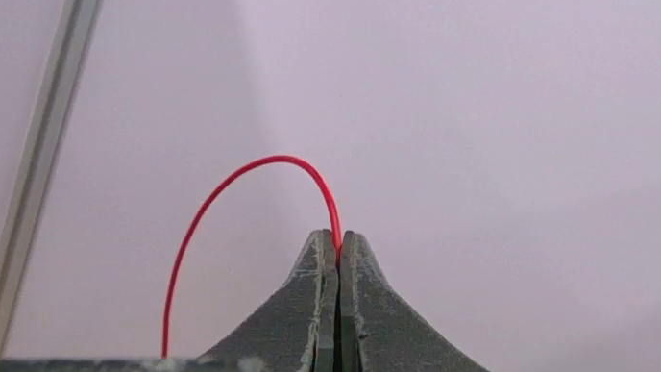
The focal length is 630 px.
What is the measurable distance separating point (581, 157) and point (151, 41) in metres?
0.523

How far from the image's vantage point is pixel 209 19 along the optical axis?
2.335 feet

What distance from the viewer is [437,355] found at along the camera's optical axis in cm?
7.9

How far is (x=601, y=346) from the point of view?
0.779m

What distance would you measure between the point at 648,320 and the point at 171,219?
1.981ft

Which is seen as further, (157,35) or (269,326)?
(157,35)

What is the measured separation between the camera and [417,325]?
89mm

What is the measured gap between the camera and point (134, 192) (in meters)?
0.745

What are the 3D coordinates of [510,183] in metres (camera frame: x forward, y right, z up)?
(0.743, 0.216, 0.004)

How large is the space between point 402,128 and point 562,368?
0.368 m

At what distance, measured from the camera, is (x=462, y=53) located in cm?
71.7

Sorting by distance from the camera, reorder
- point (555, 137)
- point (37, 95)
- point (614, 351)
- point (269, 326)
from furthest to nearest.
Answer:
1. point (614, 351)
2. point (555, 137)
3. point (37, 95)
4. point (269, 326)

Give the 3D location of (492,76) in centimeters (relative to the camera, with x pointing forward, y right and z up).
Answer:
(72.2, 18.9, 12.8)

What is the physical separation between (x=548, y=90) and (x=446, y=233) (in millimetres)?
207

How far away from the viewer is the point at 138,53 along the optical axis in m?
0.717

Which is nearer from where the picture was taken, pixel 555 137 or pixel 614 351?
pixel 555 137

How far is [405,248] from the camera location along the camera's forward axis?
0.757m
